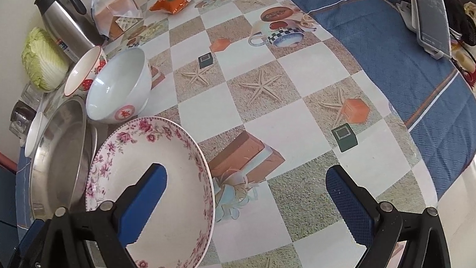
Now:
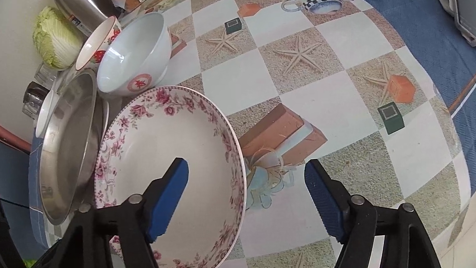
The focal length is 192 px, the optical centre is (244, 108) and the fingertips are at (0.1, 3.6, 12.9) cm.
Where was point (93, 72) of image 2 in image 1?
[81, 100]
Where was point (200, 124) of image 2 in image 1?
[177, 150]
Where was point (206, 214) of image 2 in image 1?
[185, 225]
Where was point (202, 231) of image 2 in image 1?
[182, 240]
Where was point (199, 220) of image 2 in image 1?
[179, 231]
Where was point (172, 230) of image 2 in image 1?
[156, 241]
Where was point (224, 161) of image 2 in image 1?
[198, 180]
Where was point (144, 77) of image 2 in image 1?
[128, 108]
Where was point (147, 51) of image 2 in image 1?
[131, 84]
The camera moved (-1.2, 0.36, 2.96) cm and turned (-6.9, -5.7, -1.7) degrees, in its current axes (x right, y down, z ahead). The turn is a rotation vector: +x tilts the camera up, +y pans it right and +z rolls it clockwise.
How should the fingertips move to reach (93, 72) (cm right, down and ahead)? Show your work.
Same point in image 1: (81, 100)
Lens distortion: too large to triangulate
Depth ≈ 19.6 cm
Right of the camera ≈ -20.5 cm
Down from the camera ≈ -4.9 cm
Offset = (right, down, depth) - fingertips = (-20.5, -4.9, 19.6) - (0.1, 3.6, 12.9) = (-20.6, -8.5, 6.7) cm
Between the fingers? no
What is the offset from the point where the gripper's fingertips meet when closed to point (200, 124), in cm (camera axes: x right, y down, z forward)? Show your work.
Same point in image 1: (177, 150)
Lens distortion: small
Corrected for the turn = (177, 150) rotated by (6.9, 5.7, 1.7) degrees = (198, 124)
Disparity in x = 198 - 200 = -2 px, too small to triangulate
Depth ≈ 16.6 cm
Right of the camera = (x - centre x) · depth / focal length = (200 - 244) · 16.6 / 192 = -3.8 cm
Down from the camera = (y - centre y) · depth / focal length = (124 - 108) · 16.6 / 192 = 1.4 cm
Offset = (right, down, depth) - fingertips = (-3.8, 1.4, 16.6) - (0.1, 3.6, 12.9) = (-3.9, -2.2, 3.7) cm
Between the fingers? no
